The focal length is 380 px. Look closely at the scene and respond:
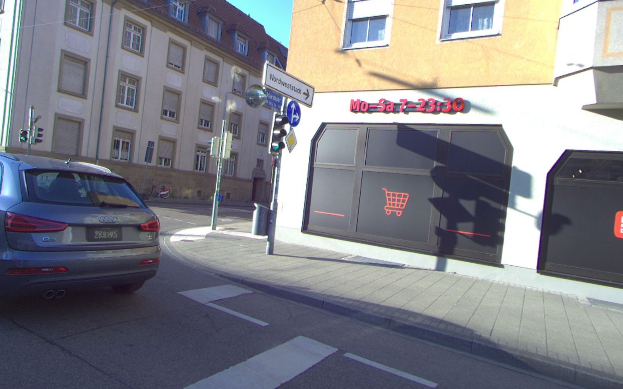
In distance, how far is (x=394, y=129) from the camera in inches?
374

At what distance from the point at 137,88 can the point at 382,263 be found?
22089 mm

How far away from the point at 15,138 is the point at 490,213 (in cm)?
2218

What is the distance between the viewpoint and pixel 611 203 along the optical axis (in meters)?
7.36

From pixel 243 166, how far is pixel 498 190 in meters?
27.8

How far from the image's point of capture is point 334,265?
821 cm

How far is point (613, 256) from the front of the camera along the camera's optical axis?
7.29 metres

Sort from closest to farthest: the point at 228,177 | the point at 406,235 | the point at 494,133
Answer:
the point at 494,133 < the point at 406,235 < the point at 228,177

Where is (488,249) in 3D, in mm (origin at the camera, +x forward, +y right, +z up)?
(8342, 3860, -1167)

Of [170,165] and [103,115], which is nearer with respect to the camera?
[103,115]

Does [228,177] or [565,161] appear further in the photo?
[228,177]

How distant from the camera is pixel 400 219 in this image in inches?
365

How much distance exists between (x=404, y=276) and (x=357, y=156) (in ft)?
11.2

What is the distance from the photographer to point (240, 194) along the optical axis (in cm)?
3398

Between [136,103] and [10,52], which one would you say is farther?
[136,103]

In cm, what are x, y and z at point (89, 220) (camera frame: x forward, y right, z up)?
(362, -211, -24)

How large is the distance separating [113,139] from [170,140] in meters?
4.22

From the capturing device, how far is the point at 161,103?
26.4 m

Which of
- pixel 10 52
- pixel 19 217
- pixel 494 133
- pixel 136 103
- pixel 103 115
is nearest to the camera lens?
pixel 19 217

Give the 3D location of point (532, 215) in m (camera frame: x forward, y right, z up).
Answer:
(7.91, 4.56, -0.42)

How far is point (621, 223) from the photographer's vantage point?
725 centimetres

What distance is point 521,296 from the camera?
709 cm

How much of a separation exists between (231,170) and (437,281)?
27.7 meters
